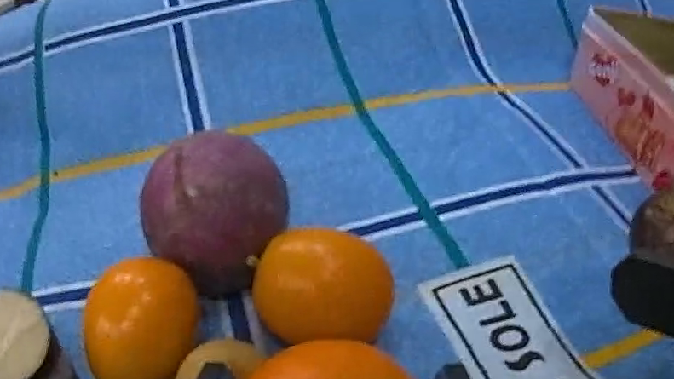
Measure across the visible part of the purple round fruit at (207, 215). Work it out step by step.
Physical size ≈ 4.5 cm
Edges: (171, 261), (262, 148)
Size in pixels = √((262 - 171)² + (261 - 148)²) = 145 px
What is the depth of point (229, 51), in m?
0.251
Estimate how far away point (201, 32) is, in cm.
25.1
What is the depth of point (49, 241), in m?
0.191
